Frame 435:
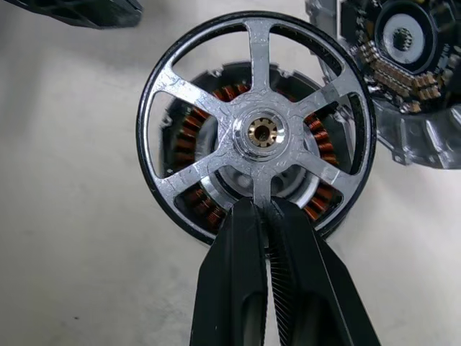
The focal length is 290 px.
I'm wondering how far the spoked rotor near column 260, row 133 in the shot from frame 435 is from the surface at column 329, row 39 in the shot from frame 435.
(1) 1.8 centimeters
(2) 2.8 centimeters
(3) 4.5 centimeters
3
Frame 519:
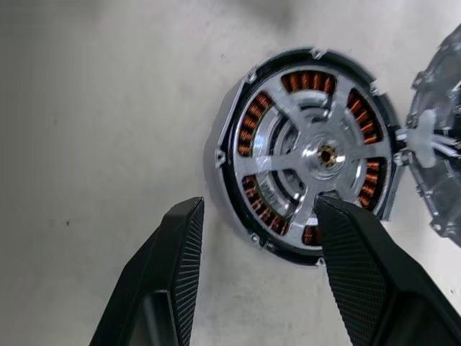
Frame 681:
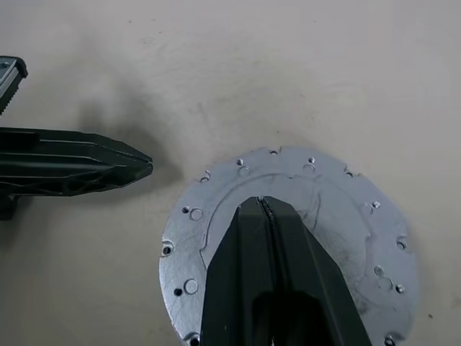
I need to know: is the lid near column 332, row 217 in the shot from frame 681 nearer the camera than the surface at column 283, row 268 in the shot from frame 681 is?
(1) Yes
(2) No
2
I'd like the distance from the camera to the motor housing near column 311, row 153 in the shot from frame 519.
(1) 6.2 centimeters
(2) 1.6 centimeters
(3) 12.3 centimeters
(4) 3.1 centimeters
3
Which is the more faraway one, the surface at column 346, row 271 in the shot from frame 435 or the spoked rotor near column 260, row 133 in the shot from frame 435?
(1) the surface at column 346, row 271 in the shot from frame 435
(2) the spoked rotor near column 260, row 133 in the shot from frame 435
2
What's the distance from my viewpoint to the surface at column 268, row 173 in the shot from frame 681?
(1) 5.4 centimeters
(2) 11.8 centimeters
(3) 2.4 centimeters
2
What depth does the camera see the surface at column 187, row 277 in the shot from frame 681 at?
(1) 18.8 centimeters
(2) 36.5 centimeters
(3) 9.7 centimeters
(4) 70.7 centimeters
3
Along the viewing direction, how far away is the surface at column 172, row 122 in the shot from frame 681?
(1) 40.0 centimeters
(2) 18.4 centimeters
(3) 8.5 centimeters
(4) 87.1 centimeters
2
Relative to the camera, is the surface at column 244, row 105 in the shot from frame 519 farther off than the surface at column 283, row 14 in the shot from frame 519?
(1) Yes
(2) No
2
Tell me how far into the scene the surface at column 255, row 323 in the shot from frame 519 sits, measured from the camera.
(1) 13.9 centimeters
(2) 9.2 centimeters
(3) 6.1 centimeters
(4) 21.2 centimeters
1
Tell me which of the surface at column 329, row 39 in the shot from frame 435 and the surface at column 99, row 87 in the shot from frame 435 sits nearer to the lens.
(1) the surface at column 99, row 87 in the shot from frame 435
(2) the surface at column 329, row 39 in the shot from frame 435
2
